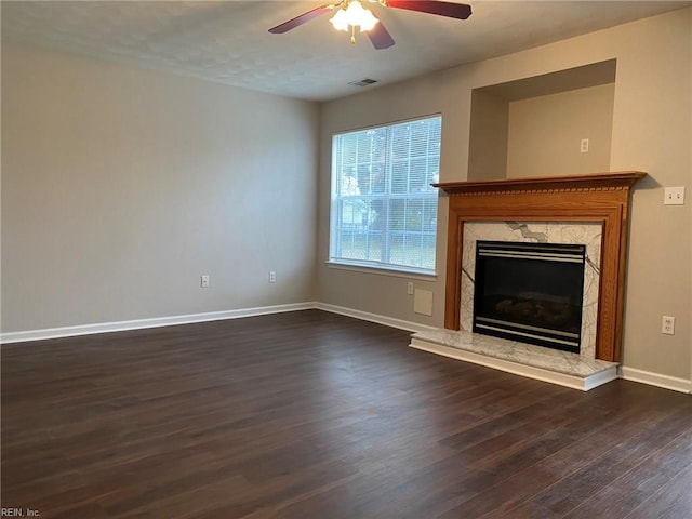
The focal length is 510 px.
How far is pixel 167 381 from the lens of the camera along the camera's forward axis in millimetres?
3385

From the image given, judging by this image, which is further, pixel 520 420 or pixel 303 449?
pixel 520 420

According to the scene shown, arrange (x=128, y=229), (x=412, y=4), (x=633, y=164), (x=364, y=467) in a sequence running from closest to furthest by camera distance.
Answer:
(x=364, y=467) → (x=412, y=4) → (x=633, y=164) → (x=128, y=229)

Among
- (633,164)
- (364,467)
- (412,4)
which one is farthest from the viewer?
(633,164)

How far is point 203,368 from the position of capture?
370cm

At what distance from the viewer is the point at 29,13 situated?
11.7 feet

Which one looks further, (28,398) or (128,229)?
(128,229)

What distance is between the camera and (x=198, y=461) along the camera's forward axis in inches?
89.3

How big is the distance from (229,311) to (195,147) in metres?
1.80

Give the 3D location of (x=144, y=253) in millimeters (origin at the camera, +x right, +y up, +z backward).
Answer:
(-1983, 58, -4965)

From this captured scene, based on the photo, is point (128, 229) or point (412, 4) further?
point (128, 229)

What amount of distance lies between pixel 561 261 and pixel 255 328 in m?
2.92

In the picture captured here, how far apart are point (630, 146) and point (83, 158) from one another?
14.8 feet

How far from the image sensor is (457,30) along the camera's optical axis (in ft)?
12.1

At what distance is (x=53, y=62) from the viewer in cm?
434

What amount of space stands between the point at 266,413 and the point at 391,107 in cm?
360

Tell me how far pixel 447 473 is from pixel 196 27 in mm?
3440

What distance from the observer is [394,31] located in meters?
3.73

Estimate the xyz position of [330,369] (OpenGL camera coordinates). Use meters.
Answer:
(-0.12, -0.81, -3.72)

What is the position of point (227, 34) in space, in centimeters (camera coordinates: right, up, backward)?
(-91, 172, -386)

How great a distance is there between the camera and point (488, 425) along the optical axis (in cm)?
275

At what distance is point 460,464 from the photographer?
2297 mm

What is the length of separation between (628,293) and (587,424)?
4.19 ft
